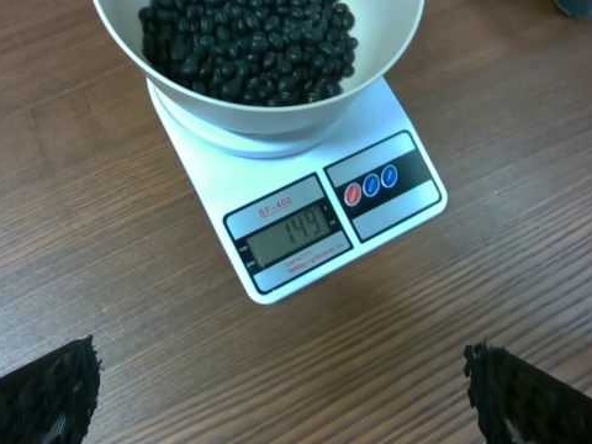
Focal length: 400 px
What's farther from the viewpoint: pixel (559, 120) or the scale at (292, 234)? pixel (559, 120)
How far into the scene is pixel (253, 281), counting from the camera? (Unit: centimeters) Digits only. 24.6
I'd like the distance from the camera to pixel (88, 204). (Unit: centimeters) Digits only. 26.2
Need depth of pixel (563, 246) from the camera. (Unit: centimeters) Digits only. 29.5
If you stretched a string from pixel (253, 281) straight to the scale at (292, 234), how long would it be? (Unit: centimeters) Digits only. 3.8
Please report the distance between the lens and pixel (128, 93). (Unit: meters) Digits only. 0.282
